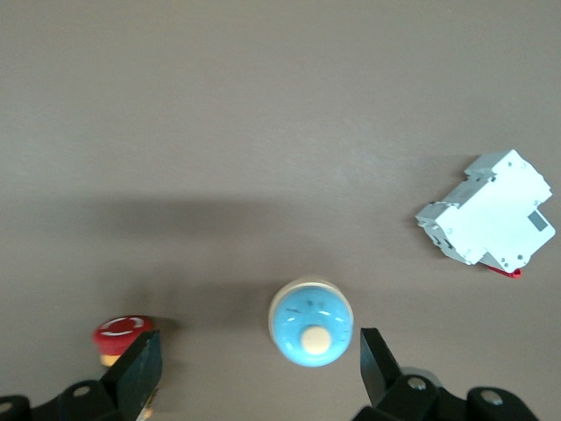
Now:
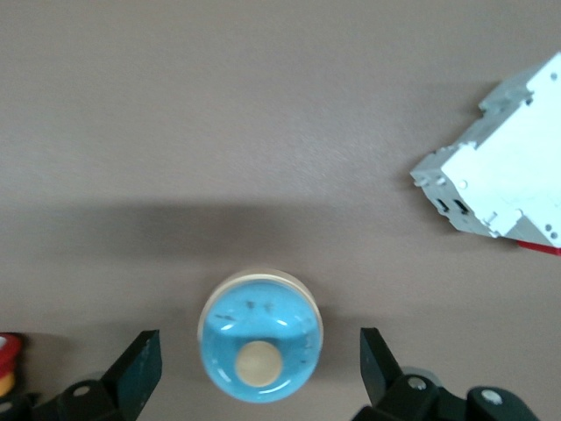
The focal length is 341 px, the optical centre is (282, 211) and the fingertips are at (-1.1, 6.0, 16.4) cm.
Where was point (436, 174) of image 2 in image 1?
[432, 222]
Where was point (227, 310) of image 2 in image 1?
[294, 305]
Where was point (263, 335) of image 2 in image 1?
[318, 322]
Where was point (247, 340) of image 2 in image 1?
[308, 325]
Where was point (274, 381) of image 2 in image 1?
[326, 352]
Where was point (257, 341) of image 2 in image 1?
[314, 326]
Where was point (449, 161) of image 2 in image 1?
[440, 216]
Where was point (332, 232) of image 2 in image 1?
[360, 254]
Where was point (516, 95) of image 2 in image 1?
[486, 173]
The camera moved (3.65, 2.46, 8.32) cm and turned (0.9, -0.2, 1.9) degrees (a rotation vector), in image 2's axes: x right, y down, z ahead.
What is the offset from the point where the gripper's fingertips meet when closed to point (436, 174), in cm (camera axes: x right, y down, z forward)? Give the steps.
Match in image 1: (432, 222)
Lens distortion: small
Without the rotation = (432, 222) rotated by (-0.9, 0.2, -1.9) degrees = (434, 222)
Parallax in y = 222 - 174 = 48 px
Pixels from centre = 222 - 211 = 11 px
Depth = (focal length * move down - pixels from centre * move ahead) / parallax = (341 * 2.46 - 11 * 8.32) / 48 = (838.86 - 91.52) / 48 = 747.34 / 48 = 15.6 cm
Right of the camera = (x - centre x) * depth / focal length = (436 - 282) * 15.6 / 341 = 7.0 cm
Down from the camera = (y - centre y) * depth / focal length = (174 - 211) * 15.6 / 341 = -1.7 cm
Offset = (right, down, depth) - fingertips = (7.0, -1.7, 15.6) - (-1.1, 6.0, 16.4) = (8.1, -7.7, -0.8) cm
Would the fingertips close on that exact spot? no
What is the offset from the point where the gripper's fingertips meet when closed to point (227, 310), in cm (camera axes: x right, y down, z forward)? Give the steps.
Match in image 1: (294, 305)
Lens distortion: small
Without the rotation = (294, 305) rotated by (-0.9, 0.2, -1.9) degrees = (298, 310)
Parallax in x = 298 - 227 = 71 px
Pixels from centre = 298 - 282 = 16 px
Depth = (focal length * move right - pixels from centre * move ahead) / parallax = (341 * 3.65 - 16 * 8.32) / 71 = (1244.65 - 133.12) / 71 = 1111.53 / 71 = 15.7 cm
Right of the camera = (x - centre x) * depth / focal length = (227 - 282) * 15.7 / 341 = -2.5 cm
Down from the camera = (y - centre y) * depth / focal length = (310 - 211) * 15.7 / 341 = 4.6 cm
Offset = (right, down, depth) - fingertips = (-2.5, 4.6, 15.7) - (-1.1, 6.0, 16.4) = (-1.4, -1.4, -0.7) cm
Would the fingertips close on that exact spot? maybe
